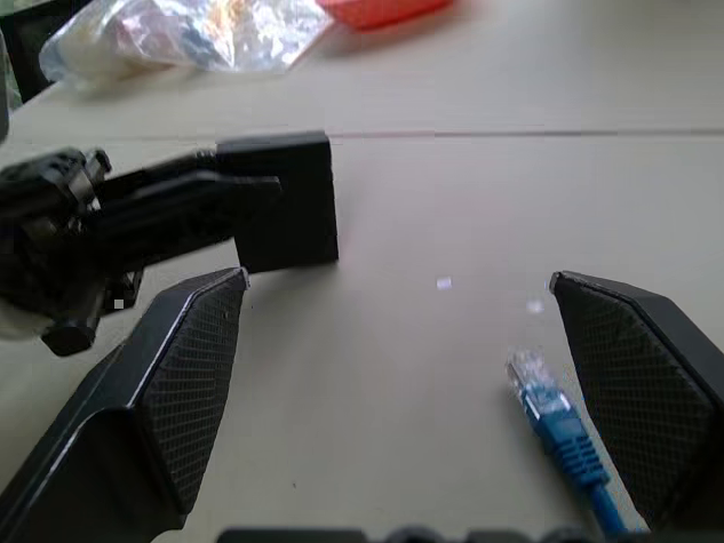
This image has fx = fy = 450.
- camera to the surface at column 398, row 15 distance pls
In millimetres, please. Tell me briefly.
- The surface at column 398, row 15 sits about 400 mm away.
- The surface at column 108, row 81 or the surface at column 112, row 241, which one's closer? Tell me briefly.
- The closer one is the surface at column 112, row 241.
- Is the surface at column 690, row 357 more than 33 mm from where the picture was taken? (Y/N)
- Y
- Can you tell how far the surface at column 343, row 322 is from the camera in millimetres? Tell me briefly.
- The surface at column 343, row 322 sits about 180 mm away.
